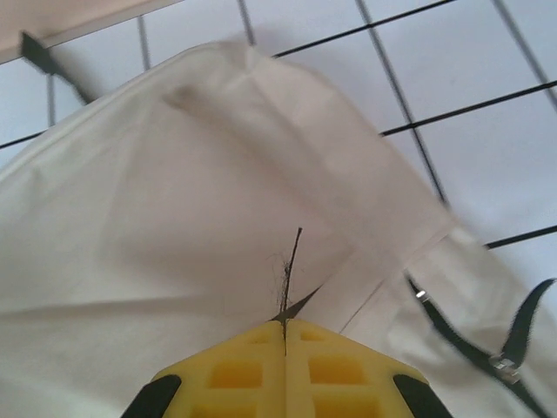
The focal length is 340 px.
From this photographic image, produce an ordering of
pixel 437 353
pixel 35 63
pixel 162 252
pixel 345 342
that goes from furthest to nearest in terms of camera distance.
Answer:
pixel 35 63 → pixel 162 252 → pixel 437 353 → pixel 345 342

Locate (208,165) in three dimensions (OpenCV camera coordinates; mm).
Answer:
(-53, -36, 262)

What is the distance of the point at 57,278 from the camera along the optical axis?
0.255 m

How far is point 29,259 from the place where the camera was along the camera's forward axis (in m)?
0.260

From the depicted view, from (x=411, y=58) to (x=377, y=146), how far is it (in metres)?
0.089

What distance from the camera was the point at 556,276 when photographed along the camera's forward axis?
21.6 cm

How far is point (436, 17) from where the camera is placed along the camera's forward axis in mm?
281

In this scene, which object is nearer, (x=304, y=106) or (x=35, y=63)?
(x=304, y=106)

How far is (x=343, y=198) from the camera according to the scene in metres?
0.238

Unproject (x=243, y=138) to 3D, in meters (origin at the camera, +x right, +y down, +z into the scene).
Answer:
(-0.026, -0.056, 0.259)

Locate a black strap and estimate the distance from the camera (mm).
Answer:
(470,347), 204 mm

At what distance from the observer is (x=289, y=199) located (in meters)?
0.245

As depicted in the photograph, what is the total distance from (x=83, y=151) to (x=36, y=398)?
0.180 m

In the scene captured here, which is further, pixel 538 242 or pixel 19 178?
pixel 19 178

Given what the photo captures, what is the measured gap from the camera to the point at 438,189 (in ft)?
0.798

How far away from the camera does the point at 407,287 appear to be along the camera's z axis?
0.222m

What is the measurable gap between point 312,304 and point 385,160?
4.45 inches

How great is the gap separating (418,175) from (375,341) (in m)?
0.118
